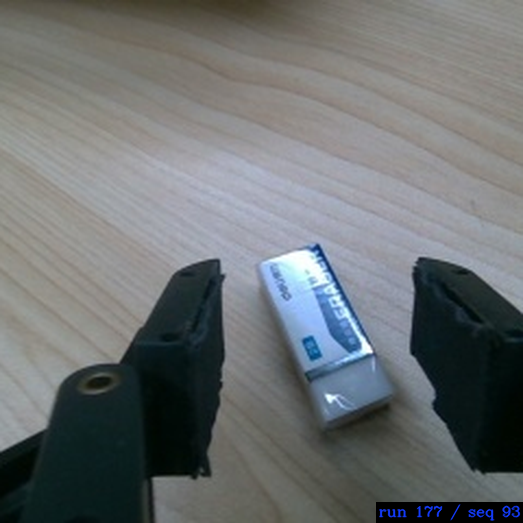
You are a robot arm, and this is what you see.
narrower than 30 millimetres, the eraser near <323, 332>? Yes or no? yes
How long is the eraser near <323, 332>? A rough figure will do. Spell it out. forty-three millimetres
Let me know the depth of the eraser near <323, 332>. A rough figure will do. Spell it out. one hundred twelve millimetres
